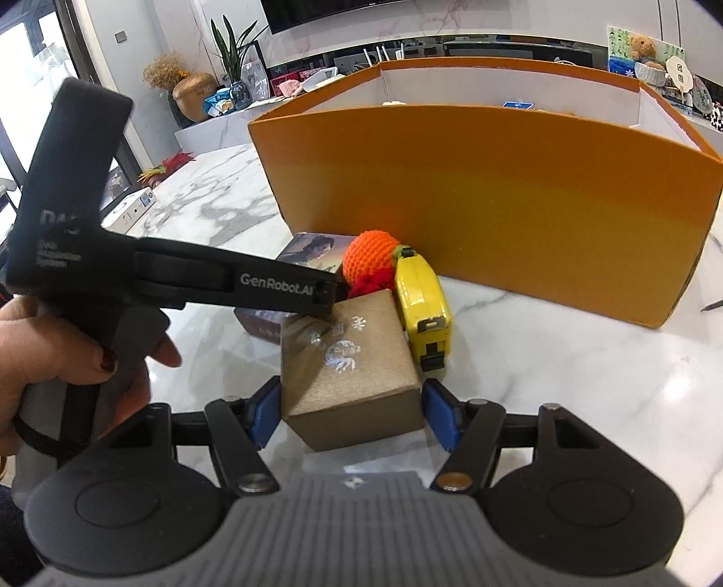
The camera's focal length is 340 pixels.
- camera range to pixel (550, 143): 12.1 centimeters.
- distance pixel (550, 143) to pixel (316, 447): 17.2 centimeters.
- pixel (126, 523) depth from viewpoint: 3.7 centimeters.
